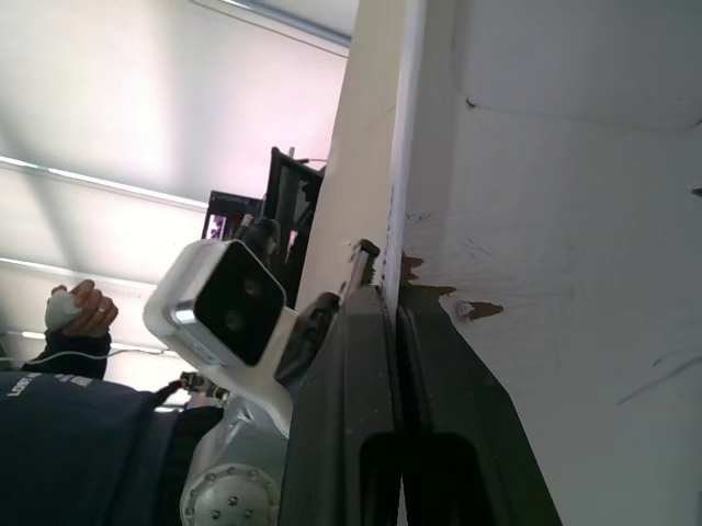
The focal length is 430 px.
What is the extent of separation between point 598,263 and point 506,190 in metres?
0.034

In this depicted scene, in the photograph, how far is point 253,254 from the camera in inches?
7.89

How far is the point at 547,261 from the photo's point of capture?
11.7cm

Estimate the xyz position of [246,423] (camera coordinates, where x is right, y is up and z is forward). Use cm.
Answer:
(-5.3, -8.6, 23.2)

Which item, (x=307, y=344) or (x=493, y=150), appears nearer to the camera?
(x=493, y=150)

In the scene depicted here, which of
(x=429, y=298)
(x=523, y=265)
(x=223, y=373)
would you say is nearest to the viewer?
(x=429, y=298)

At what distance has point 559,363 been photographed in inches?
4.65

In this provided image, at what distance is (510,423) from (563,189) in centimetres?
8.3

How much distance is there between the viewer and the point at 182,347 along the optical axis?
174 mm

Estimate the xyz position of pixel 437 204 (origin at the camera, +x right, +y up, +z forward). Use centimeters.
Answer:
(2.4, 1.6, 11.5)

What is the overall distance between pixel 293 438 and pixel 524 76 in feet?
0.382

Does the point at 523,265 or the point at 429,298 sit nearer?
the point at 429,298

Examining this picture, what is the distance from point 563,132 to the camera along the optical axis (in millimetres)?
124

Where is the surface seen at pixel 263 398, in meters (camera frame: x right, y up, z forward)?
(-0.034, -0.057, 0.182)

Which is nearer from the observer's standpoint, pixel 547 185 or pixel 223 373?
pixel 547 185

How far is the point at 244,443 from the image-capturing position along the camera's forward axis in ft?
0.759

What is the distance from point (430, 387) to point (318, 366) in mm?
18

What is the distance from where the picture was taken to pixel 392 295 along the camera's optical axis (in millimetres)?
83

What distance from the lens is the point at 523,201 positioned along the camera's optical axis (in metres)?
0.119

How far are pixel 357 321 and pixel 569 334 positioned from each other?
74 mm

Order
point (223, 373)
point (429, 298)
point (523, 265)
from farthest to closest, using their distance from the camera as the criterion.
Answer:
point (223, 373) > point (523, 265) > point (429, 298)

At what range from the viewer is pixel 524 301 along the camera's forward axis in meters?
0.116

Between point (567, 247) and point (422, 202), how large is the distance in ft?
0.140
